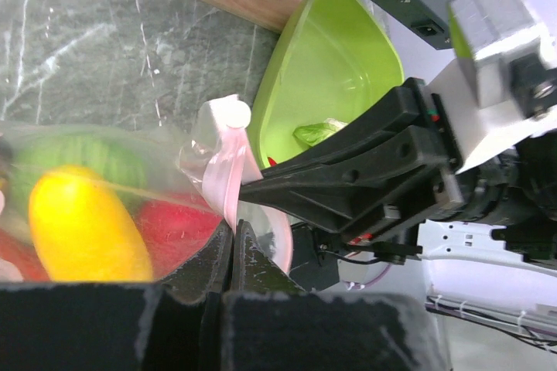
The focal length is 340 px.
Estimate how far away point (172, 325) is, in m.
0.042
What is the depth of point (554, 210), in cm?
18.9
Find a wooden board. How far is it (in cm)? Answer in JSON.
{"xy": [268, 15], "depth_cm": 53.9}
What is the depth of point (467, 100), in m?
0.166
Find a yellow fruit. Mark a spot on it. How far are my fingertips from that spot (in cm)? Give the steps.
Where the fingertips would meet: pixel (238, 226), depth ≈ 14.9 cm
Yellow fruit: pixel (90, 246), depth ≈ 22.6 cm
Forward = object depth - fingertip depth = 22.6 - 14.9 = 7.7 cm
Right of the fingertips ≈ -10.4 cm
Down from the fingertips ≈ 2.3 cm
Distance = √(forward² + right² + down²) = √(7.7² + (-10.4)² + 2.3²) = 13.1 cm
